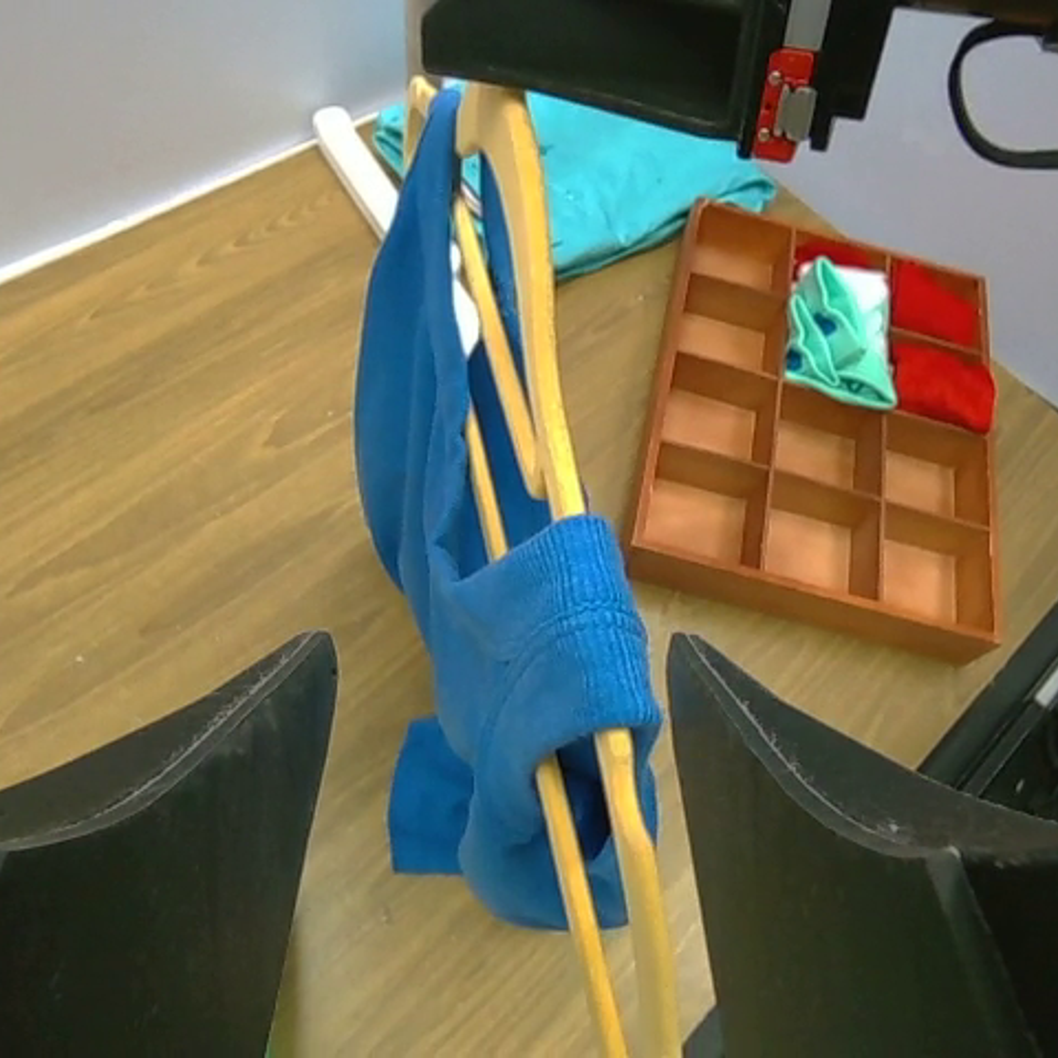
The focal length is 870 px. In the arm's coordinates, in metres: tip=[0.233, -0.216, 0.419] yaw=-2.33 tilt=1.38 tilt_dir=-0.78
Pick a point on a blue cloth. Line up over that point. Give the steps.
Blue cloth: at (534, 633)
Where the gripper would land: (425, 906)
Offset right in the picture ~ 0.010 m
Offset up in the picture ~ 0.017 m
Picture right, in the arm's axes = (cos(yaw), sin(yaw)) = (cos(-2.33), sin(-2.33)) = (-0.688, -0.725)
Picture up, in the arm's axes = (-sin(yaw), cos(yaw)) = (0.725, -0.688)
Move = offset right * picture right + offset up * picture up = 0.010 * (-0.688, -0.725) + 0.017 * (0.725, -0.688) = (0.005, -0.019) m
New position = tip + move = (0.233, -0.216) + (0.005, -0.019) = (0.238, -0.235) m
Distance to move = sqrt(0.005**2 + (-0.019)**2) = 0.01965 m
Lined up before the move (within 0.02 m)? 0.01965 < 0.02, so yes
